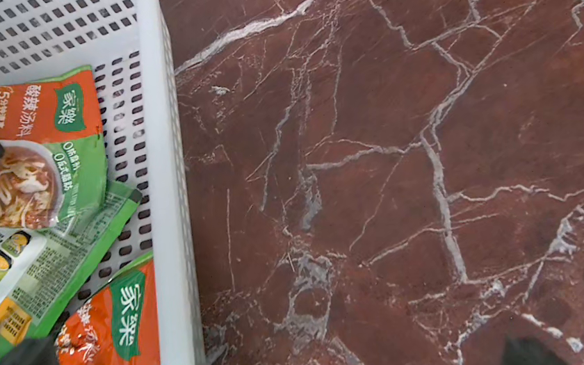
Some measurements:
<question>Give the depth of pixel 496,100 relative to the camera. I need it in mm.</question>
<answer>approx. 292 mm</answer>
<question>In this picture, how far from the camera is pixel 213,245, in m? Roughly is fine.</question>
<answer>approx. 0.32 m</answer>
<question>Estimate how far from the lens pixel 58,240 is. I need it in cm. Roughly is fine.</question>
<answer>approx. 32 cm</answer>
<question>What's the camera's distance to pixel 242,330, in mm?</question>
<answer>approx. 299 mm</answer>
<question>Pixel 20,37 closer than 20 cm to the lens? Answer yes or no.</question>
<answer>no</answer>
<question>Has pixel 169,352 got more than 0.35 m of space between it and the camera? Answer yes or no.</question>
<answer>no</answer>
